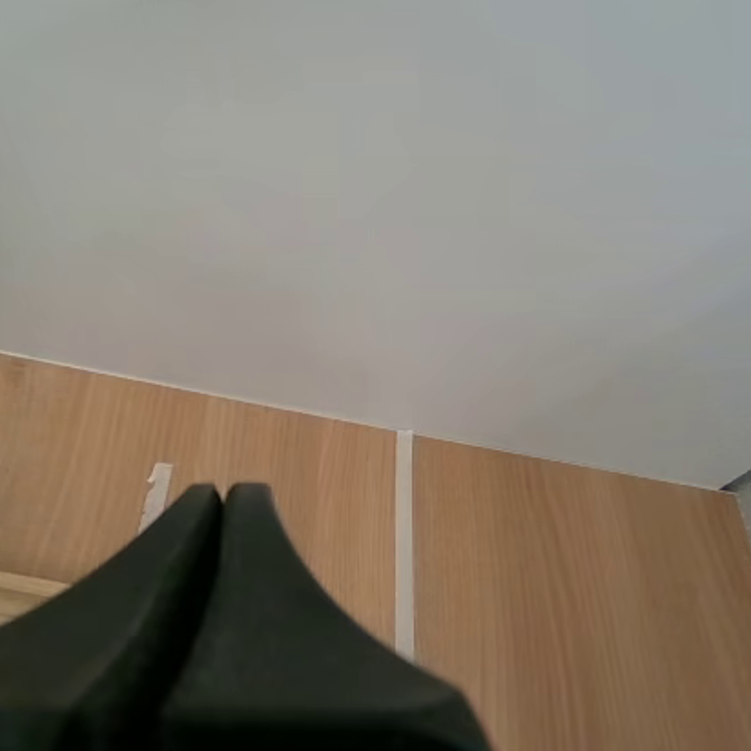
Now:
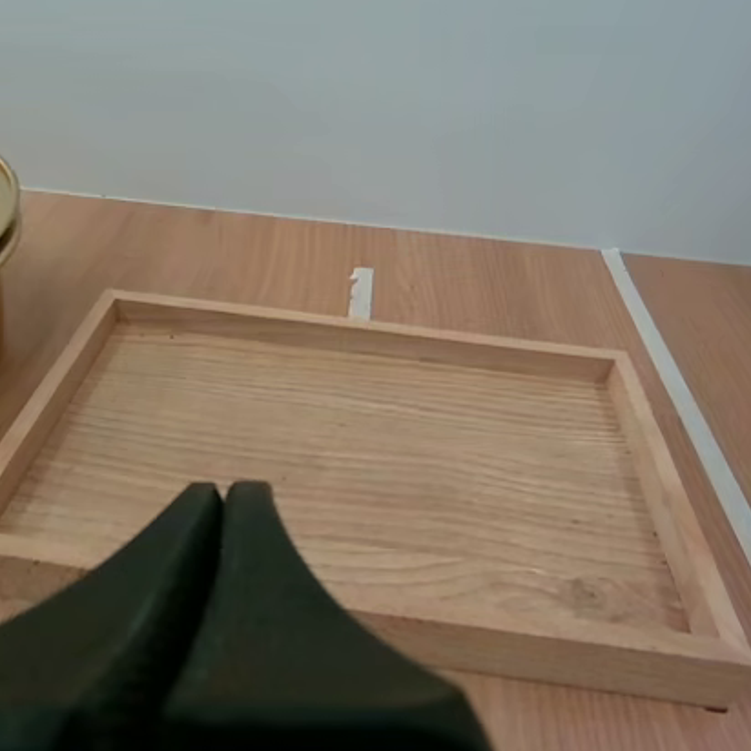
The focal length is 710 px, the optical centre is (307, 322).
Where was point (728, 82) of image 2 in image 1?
[520, 350]
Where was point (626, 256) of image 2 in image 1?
[417, 440]
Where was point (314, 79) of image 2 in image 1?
[122, 289]
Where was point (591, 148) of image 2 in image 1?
[393, 370]
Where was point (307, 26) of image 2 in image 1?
[111, 252]
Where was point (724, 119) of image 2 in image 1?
[514, 370]
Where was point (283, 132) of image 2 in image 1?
[93, 317]
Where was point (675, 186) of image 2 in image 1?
[466, 403]
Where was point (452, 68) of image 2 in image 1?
[262, 303]
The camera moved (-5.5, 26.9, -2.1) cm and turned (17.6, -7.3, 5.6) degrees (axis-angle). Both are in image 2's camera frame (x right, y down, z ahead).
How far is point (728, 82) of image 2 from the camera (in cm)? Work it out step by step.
In image 1: (520, 350)
Lens distortion: small
Without the rotation = (520, 350) rotated by (-17.6, 7.3, -5.6) degrees = (653, 557)
Disparity in y = 557 − 82 = 475 px
Pixels from centre = 557 − 322 = 235 px
Depth = (focal length × move down − pixels from centre × move ahead) ÷ disparity = (710 × 26.9 − 235 × (-2.1)) ÷ 475 = (19099 − (-493.5)) ÷ 475 = 19592.5 ÷ 475 = 41.2 cm
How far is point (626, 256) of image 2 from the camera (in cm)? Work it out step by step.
In image 1: (417, 440)
Lens distortion: small
Without the rotation = (417, 440) rotated by (-17.6, 7.3, -5.6) degrees = (554, 674)
Disparity in y = 674 − 256 = 418 px
Pixels from centre = 674 − 322 = 352 px
Depth = (focal length × move down − pixels from centre × move ahead) ÷ disparity = (710 × 26.9 − 352 × (-2.1)) ÷ 418 = (19099 − (-739.2)) ÷ 418 = 19838.2 ÷ 418 = 47.5 cm
